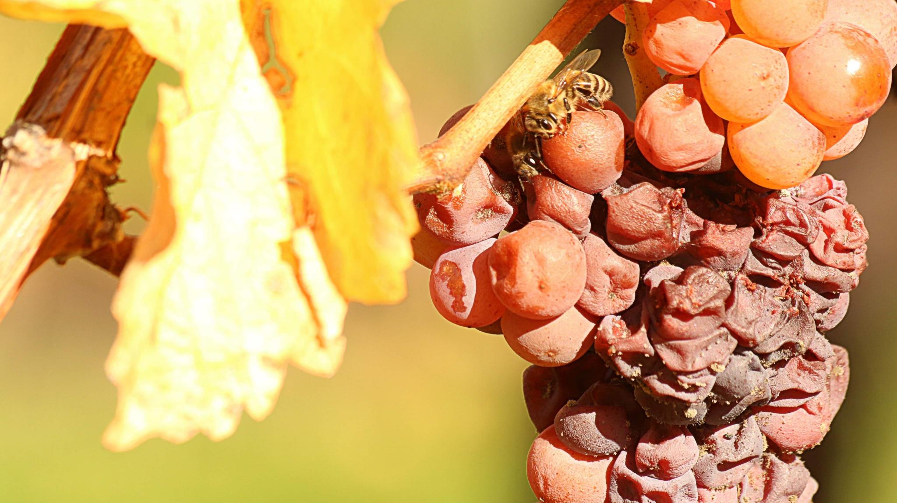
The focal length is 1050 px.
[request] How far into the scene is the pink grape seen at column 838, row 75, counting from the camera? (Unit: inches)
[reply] 4 inches or so.
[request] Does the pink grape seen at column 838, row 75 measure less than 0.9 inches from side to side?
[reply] yes
